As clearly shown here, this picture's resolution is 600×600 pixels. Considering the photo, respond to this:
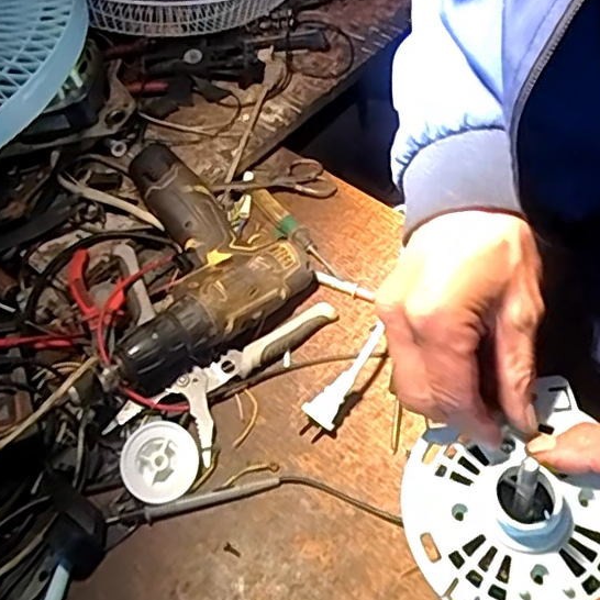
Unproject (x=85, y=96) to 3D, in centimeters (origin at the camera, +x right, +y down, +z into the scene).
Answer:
(-21.2, -20.1, 60.6)

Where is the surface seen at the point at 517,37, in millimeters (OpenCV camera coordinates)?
(84, -101, 235)

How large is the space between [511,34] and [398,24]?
598 millimetres

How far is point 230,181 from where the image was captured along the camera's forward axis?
2.089 feet

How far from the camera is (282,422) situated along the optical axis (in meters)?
0.502

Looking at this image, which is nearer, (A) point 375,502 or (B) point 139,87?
(A) point 375,502

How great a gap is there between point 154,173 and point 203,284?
0.124 metres

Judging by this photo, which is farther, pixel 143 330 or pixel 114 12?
pixel 114 12

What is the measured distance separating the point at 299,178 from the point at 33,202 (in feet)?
0.896

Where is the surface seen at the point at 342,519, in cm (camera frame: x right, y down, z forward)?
(2.9, 14.9, 45.5)

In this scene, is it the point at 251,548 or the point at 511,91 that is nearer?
the point at 511,91

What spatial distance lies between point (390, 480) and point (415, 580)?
0.216ft

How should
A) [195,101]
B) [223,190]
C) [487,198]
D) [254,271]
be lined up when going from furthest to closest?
1. [195,101]
2. [223,190]
3. [254,271]
4. [487,198]

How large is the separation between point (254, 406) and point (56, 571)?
0.172 meters

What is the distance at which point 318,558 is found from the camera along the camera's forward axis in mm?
441

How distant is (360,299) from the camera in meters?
0.565

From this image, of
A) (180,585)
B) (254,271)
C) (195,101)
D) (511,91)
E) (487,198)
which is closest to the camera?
(511,91)

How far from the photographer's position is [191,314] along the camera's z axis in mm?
486

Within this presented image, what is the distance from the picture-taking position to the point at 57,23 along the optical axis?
53.0 centimetres

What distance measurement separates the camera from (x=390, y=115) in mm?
1457

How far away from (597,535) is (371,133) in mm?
1239

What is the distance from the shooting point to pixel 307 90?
27.95 inches

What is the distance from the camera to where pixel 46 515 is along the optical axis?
46.9 centimetres
